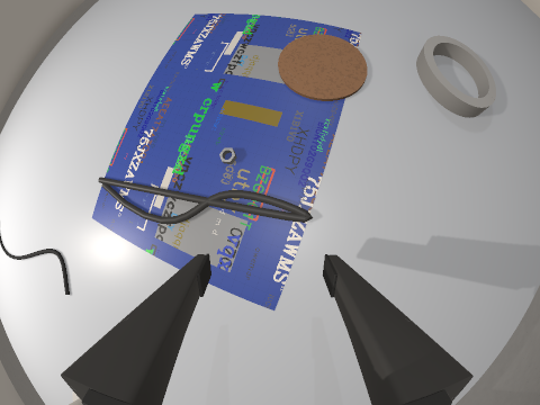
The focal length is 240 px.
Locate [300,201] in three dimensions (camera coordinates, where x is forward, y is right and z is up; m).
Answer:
(0.196, 0.025, 0.000)

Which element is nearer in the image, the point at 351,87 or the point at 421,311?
the point at 421,311

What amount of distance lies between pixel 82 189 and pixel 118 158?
0.233 ft

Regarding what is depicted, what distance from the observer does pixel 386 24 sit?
0.697ft

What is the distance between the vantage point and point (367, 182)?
0.191 meters

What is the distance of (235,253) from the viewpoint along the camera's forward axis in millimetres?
197

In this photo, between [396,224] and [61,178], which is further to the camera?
[61,178]

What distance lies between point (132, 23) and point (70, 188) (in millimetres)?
291

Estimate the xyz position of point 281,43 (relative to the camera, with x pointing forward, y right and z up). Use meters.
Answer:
(0.224, 0.013, 0.176)

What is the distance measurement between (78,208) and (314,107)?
0.976ft

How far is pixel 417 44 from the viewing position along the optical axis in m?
0.203

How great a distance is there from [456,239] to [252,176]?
0.196 m

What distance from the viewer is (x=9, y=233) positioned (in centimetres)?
26.2

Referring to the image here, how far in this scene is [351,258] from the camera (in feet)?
0.603

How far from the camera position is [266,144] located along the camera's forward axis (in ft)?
0.682

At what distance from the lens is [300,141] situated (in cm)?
20.4

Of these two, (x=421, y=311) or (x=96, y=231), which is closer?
(x=421, y=311)
